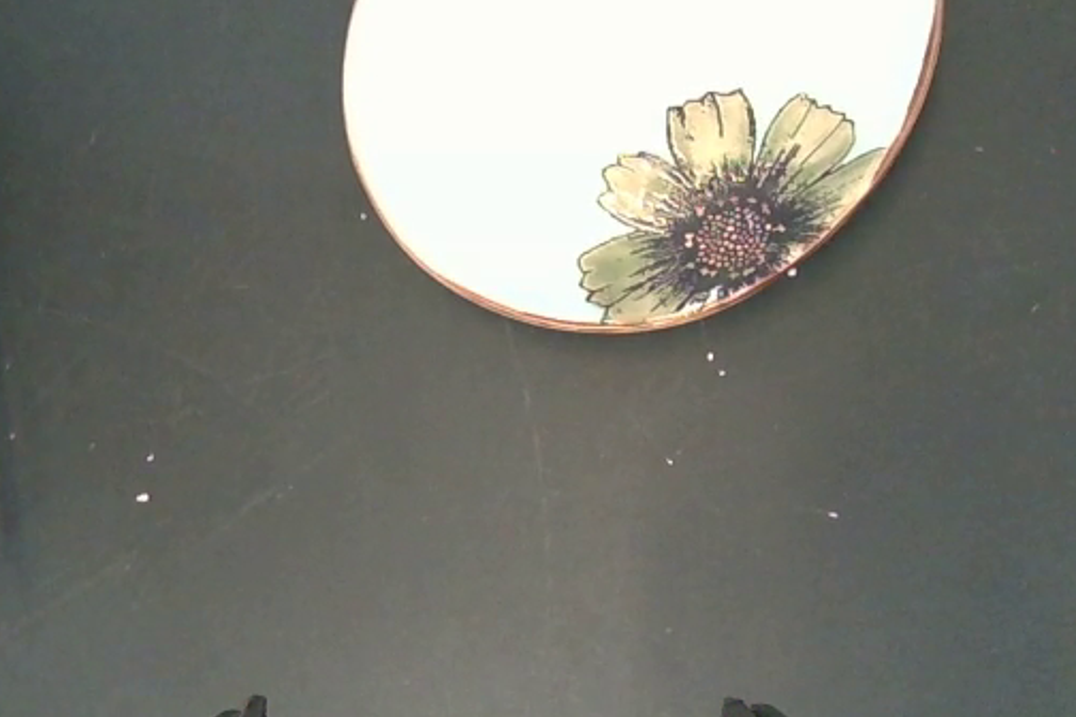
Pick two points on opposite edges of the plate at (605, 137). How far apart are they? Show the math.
Real size ≈ 18.9 cm
Edge pixels: (349, 138), (906, 138)
Size in pixels = 906 - 349 = 557 px
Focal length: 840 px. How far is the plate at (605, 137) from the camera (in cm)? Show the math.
Distance = focal length × real size / size in pixels = 840 × 18.9 / 557 = 28.5 cm
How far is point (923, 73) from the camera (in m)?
0.26
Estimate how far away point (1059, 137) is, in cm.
26.0
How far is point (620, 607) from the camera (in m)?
0.30
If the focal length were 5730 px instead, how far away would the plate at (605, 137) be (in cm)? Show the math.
Distance = focal length × real size / size in pixels = 5730 × 18.9 / 557 = 194.4 cm
